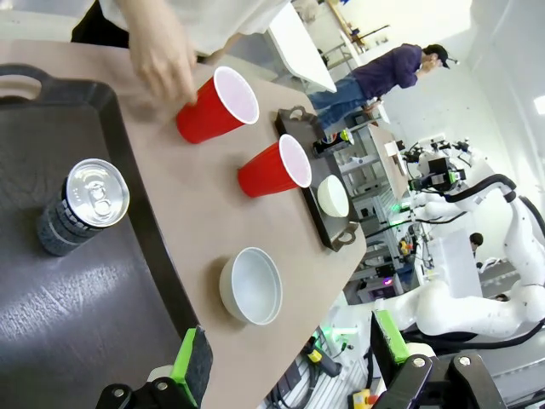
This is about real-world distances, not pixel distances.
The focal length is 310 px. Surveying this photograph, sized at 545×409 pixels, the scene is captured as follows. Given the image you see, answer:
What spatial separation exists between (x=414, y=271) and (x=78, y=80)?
3279mm

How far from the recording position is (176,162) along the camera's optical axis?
1.375ft

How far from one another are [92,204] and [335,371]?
36.32 inches

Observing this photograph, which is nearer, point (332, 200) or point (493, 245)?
point (332, 200)

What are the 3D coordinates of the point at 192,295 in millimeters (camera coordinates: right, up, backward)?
(-115, -98, -388)

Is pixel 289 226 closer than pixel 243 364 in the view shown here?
No

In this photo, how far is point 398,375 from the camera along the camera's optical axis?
0.081m

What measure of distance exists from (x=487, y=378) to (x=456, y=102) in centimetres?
560.4

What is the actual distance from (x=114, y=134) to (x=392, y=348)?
35.5 cm

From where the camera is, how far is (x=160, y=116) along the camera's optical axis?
0.407 meters

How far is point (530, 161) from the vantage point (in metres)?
3.535

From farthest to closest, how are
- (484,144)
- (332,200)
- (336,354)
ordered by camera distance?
(484,144) > (336,354) > (332,200)

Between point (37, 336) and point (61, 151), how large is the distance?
189mm

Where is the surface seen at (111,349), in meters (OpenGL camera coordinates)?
(-0.172, -0.132, -0.264)

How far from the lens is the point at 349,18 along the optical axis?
424.8 centimetres

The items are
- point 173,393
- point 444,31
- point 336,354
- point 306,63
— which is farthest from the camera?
point 444,31

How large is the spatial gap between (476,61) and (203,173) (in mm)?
5568

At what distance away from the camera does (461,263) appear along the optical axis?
2.836m

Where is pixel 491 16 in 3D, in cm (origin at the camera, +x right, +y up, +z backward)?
(306.1, 293.7, -289.2)

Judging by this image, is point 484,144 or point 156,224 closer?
point 156,224

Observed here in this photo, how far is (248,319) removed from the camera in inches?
16.51

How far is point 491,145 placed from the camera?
425.8cm

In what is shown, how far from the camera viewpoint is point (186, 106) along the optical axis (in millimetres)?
416
